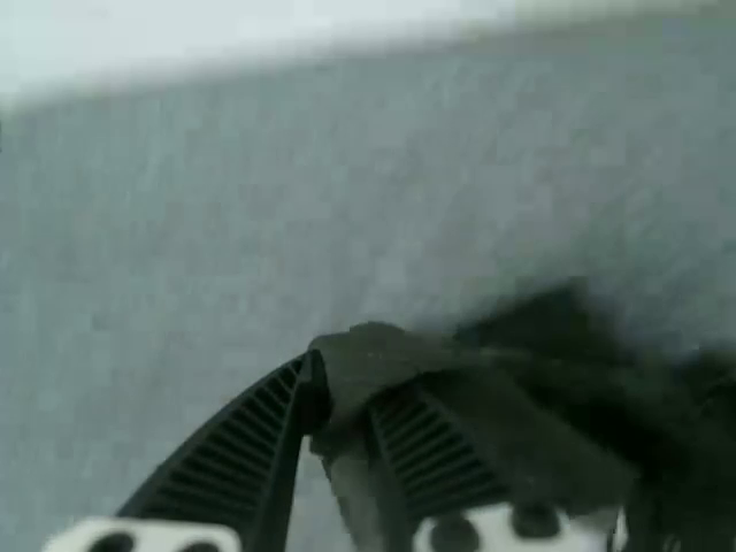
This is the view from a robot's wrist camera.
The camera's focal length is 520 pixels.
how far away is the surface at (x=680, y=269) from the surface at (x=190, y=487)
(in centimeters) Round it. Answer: 33
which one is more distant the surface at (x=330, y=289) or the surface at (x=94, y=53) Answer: surface at (x=94, y=53)
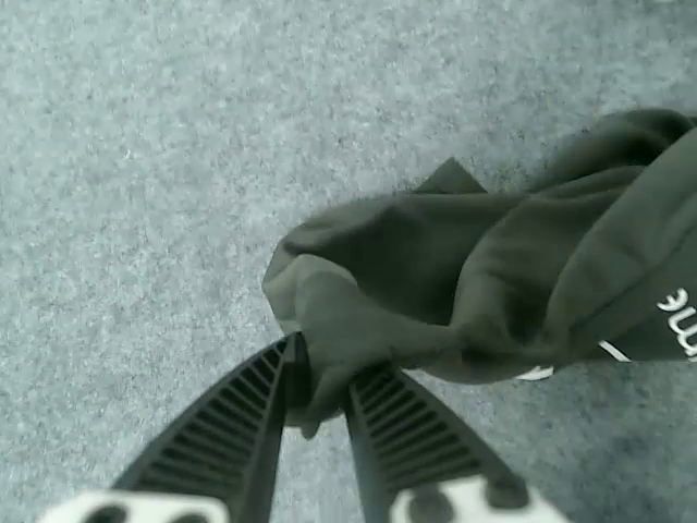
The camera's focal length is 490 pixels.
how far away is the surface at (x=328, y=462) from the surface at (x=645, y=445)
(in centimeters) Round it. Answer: 16
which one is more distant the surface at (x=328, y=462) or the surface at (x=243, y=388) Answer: surface at (x=328, y=462)
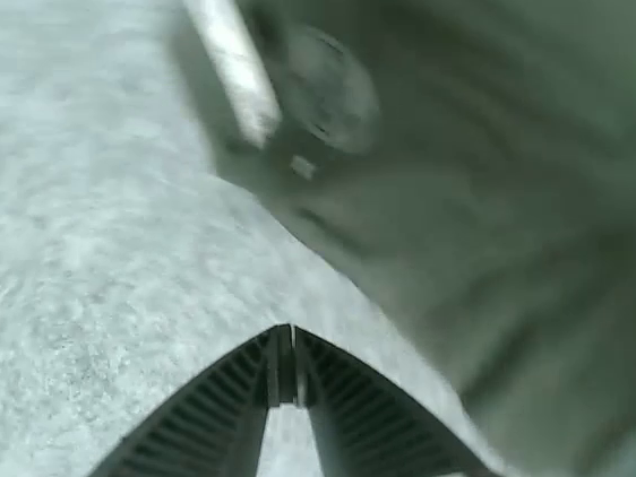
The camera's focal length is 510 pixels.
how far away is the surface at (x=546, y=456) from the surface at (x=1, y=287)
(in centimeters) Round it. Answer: 24
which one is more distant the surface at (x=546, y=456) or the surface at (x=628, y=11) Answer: surface at (x=546, y=456)
